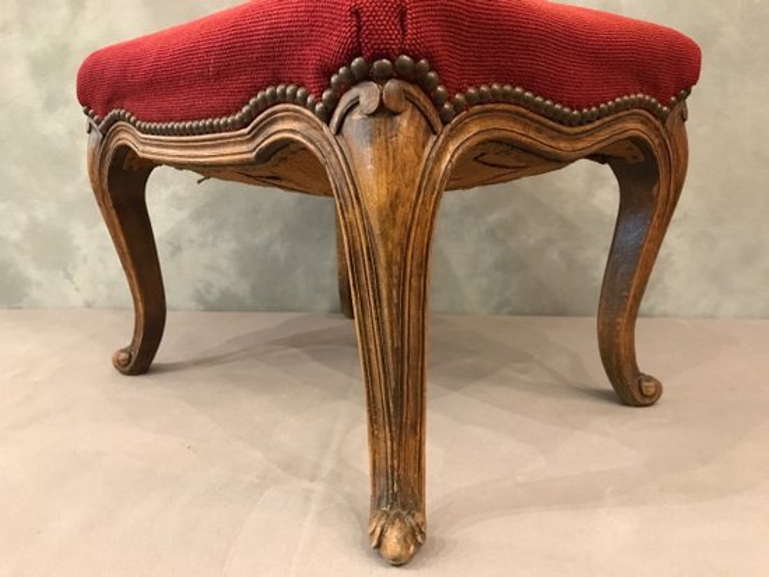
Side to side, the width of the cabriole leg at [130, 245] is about 4.1 cm.
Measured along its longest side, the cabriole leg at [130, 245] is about 27.0 cm.
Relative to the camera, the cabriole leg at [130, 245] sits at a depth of 118.7 cm.
